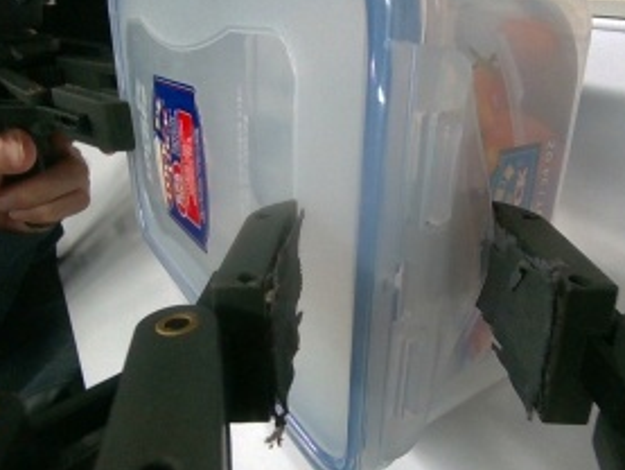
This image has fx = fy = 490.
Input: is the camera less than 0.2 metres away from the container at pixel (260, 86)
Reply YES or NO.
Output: YES
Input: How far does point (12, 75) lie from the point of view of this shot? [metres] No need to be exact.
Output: About 0.25 metres from the camera.
